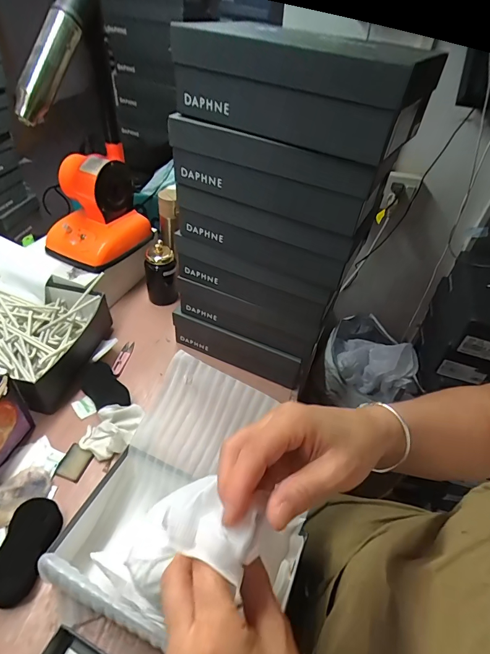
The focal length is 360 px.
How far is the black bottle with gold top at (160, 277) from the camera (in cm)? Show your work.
Edges: (159, 239), (162, 306)
True size ≈ 16.6 cm
Apparent size = √((162 − 159)² + (306 − 239)²) = 67 px
Distance = focal length × true size / apparent size = 360 × 16.6 / 67 = 89.2 cm
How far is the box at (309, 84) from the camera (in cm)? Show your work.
Edges: (171, 54), (431, 94)
True size ≈ 35.3 cm
Apparent size = √((431 − 171)² + (94 − 54)²) = 263 px
Distance = focal length × true size / apparent size = 360 × 35.3 / 263 = 48.3 cm
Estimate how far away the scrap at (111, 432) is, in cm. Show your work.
Edges: (134, 404), (98, 461)
True size ≈ 12.5 cm
Apparent size = √((134 − 98)² + (461 − 404)²) = 67 px
Distance = focal length × true size / apparent size = 360 × 12.5 / 67 = 67.2 cm
